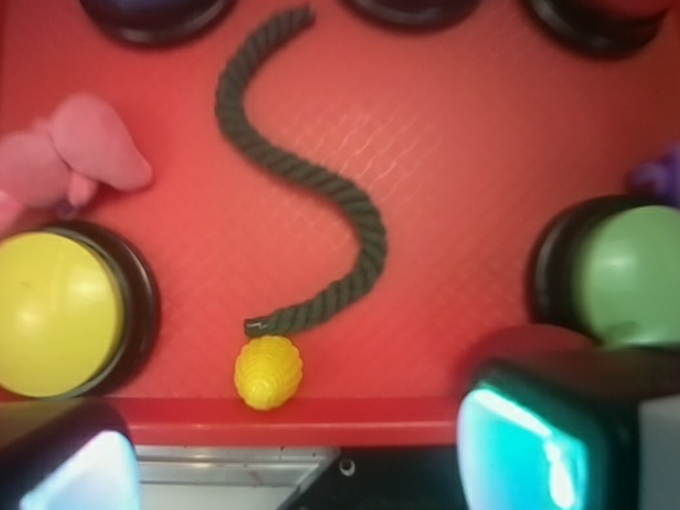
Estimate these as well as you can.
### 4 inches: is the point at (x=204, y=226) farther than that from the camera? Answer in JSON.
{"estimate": true}

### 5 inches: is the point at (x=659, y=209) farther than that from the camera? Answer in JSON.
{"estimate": true}

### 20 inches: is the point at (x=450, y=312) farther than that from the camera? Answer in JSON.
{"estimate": false}

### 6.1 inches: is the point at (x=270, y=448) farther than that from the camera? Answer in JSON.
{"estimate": true}

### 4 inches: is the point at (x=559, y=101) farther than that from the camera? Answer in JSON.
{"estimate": true}

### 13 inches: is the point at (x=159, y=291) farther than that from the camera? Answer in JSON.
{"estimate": false}

